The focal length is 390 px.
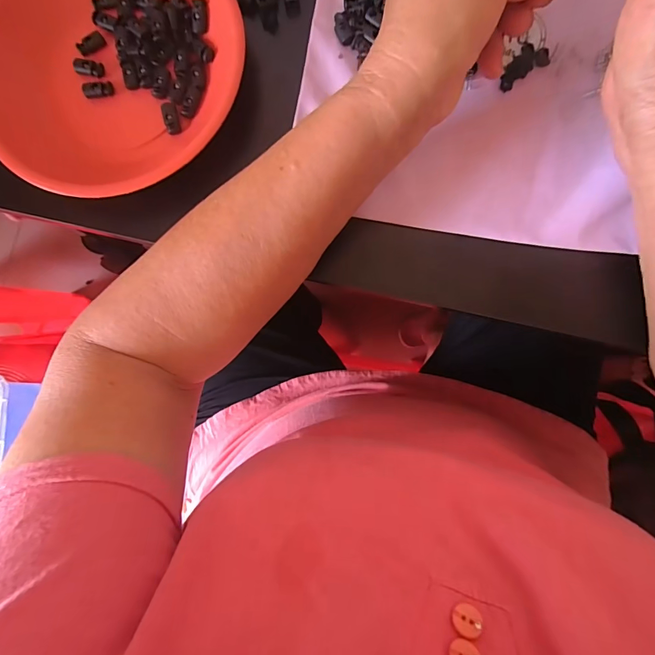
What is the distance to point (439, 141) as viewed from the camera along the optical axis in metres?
0.273

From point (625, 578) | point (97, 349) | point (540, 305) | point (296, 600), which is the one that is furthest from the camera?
point (540, 305)

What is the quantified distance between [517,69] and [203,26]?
0.222 m

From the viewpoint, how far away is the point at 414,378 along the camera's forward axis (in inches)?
17.20

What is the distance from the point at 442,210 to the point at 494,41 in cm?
9.8

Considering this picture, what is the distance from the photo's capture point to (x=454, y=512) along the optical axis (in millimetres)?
206

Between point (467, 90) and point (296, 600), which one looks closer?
point (296, 600)

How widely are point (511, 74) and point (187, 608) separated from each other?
355mm

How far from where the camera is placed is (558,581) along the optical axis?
17.9 cm

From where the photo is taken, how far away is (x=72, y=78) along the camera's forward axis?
28.3cm

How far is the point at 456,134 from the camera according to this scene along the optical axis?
0.896ft

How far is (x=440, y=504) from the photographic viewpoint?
209 mm

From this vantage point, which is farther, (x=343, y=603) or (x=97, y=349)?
(x=97, y=349)

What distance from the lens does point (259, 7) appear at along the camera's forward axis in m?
0.279

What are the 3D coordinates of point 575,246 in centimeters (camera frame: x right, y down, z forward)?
(16.1, -5.4, 26.4)

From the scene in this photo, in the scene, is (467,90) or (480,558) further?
(467,90)

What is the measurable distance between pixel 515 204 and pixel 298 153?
0.157m

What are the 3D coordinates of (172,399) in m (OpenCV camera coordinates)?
(-0.096, 0.044, 0.241)

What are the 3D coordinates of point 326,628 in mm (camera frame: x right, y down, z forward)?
(-1, 113, 152)

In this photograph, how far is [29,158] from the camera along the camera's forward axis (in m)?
0.261

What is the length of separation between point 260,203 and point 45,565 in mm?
184

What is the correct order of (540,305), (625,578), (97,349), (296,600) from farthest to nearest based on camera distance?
(540,305) → (97,349) → (625,578) → (296,600)

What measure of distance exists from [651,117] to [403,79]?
0.399 ft
